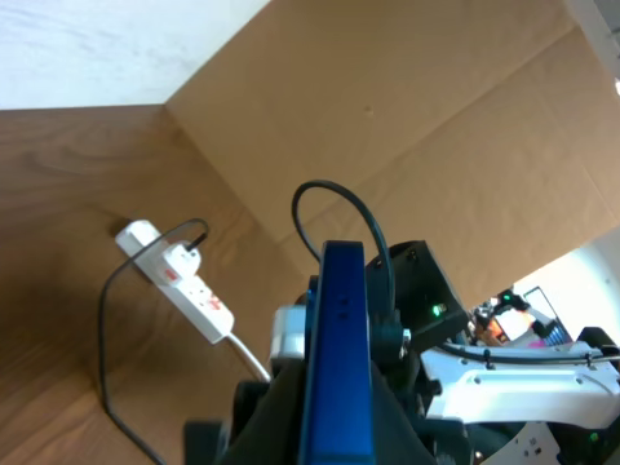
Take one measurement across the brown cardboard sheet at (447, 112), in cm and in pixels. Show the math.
True size ≈ 77.0 cm
Opposite edges: (260, 220), (582, 35)
Apparent size = √((582 - 260)² + (220 - 35)²) = 371 px
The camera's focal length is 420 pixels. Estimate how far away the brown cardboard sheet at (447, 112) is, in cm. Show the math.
Distance = focal length × true size / apparent size = 420 × 77.0 / 371 = 87.2 cm
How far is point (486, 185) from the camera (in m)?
0.911
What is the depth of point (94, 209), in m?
0.579
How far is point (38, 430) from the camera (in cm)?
36.1
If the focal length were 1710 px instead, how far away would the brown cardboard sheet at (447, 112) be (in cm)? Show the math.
Distance = focal length × true size / apparent size = 1710 × 77.0 / 371 = 354.9 cm
